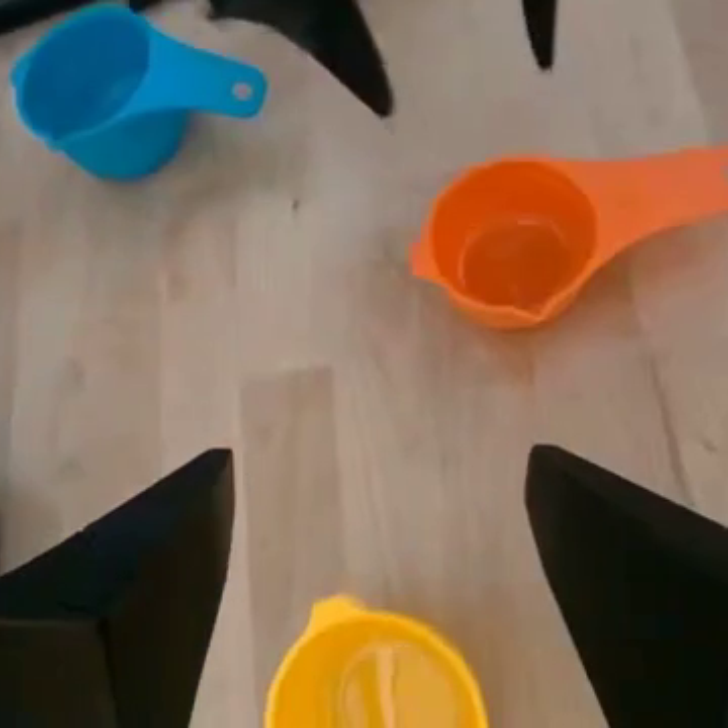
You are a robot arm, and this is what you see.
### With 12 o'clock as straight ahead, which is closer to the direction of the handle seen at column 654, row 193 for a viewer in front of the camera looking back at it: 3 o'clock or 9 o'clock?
9 o'clock.

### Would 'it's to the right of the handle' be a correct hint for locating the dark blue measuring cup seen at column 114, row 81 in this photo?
No.

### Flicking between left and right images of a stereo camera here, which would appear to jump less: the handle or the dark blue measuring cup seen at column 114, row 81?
The dark blue measuring cup.

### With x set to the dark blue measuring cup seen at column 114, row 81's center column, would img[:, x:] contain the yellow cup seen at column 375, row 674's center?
Yes.

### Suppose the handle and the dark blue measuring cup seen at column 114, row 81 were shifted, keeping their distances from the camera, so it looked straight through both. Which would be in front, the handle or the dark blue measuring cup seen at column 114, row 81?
The handle.

